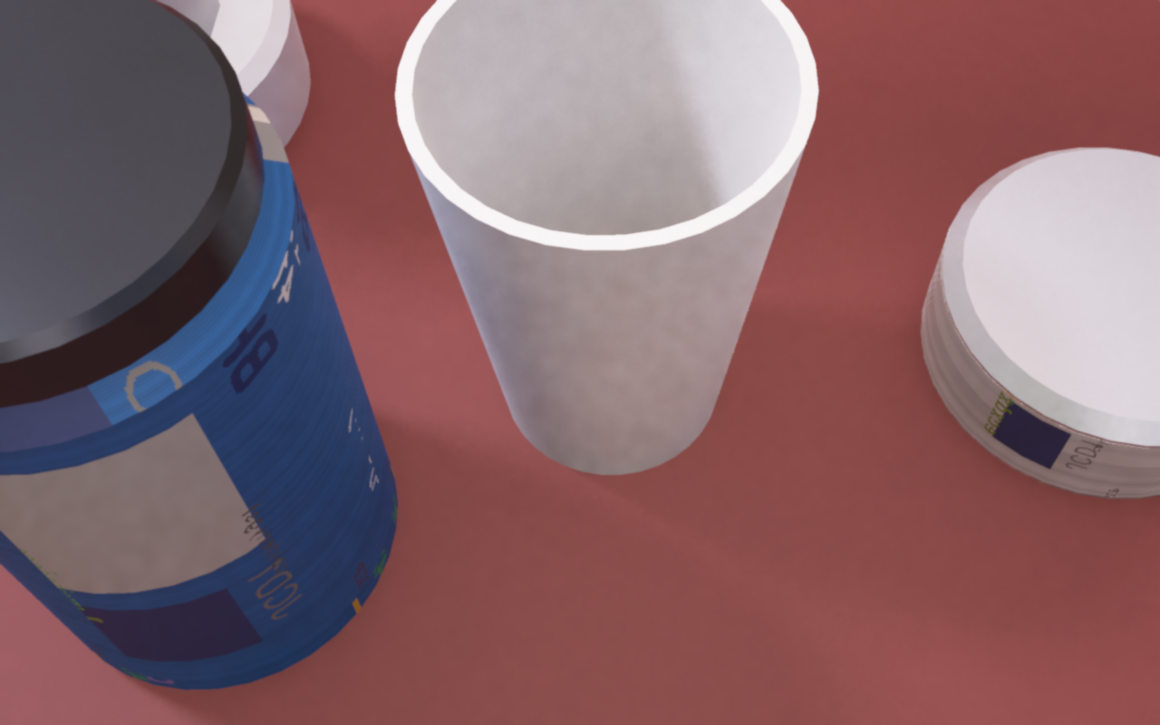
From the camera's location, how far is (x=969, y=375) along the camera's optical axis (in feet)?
1.01

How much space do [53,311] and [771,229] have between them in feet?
0.43

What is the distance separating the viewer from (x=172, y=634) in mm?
262

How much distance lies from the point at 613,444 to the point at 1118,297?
122 millimetres

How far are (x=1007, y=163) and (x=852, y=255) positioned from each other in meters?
0.06

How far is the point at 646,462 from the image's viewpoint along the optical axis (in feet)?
1.04

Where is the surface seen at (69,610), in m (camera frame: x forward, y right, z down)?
(0.256, -0.099, 0.048)

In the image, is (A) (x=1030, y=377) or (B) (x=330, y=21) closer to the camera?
(A) (x=1030, y=377)

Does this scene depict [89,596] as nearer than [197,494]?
No

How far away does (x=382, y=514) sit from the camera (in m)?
0.30

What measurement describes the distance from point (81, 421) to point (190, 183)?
0.04m

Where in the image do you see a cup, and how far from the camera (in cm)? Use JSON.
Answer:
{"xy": [608, 162], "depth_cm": 30.9}

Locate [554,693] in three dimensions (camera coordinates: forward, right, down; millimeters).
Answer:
(295, -6, 74)

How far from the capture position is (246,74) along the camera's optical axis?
1.147 feet

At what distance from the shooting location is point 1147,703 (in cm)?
29.0

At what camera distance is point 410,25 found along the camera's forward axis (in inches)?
15.92

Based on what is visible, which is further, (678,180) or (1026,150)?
(1026,150)

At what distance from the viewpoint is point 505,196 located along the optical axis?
0.30m
